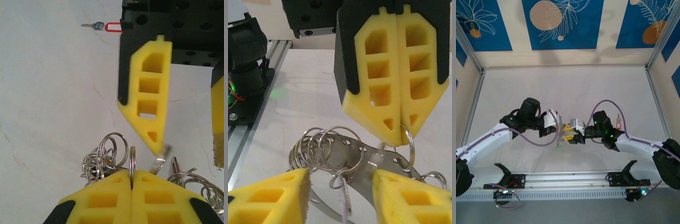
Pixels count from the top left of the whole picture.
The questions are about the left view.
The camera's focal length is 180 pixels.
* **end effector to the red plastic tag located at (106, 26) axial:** 37 cm
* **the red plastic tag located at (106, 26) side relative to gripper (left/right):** Left
